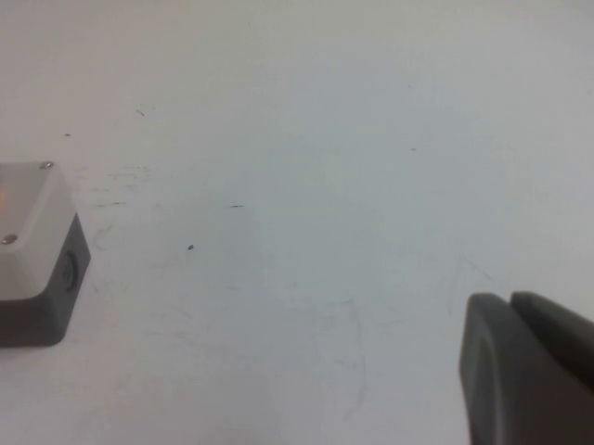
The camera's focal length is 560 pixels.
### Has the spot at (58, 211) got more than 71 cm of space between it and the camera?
Nope.

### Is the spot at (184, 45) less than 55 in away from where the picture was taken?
Yep.

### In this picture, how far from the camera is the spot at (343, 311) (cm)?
29.8 cm, roughly.

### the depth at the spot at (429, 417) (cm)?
About 24.9 cm from the camera.

